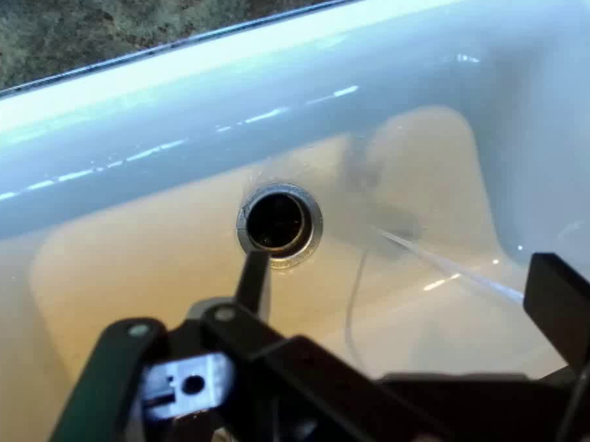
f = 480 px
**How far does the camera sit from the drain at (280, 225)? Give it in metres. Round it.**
about 0.62 metres

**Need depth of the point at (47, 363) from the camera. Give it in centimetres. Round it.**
about 56 centimetres

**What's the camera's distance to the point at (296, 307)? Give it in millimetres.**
about 637 millimetres

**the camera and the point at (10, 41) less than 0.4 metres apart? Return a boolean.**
false

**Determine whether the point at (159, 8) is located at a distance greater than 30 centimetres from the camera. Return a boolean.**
true

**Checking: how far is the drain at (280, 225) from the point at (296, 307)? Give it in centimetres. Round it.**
about 11 centimetres

